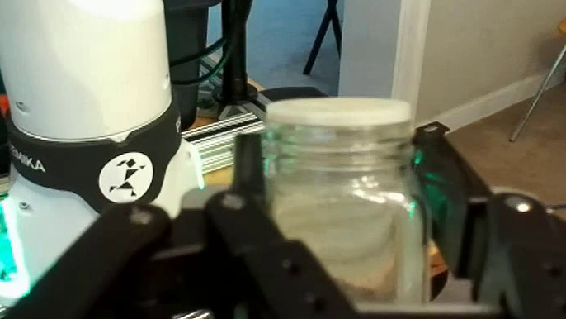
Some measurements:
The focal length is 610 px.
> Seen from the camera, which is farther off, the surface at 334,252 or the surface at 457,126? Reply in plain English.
The surface at 457,126 is the more distant one.
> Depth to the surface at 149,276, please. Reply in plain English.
I'd estimate 4.4 inches.
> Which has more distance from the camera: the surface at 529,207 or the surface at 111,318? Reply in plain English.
It's the surface at 529,207.
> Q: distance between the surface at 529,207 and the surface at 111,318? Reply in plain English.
The distance is about 3.4 inches.
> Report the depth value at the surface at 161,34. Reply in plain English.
Close to 15.0 inches.
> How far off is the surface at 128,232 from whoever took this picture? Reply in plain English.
It's 4.4 inches away.
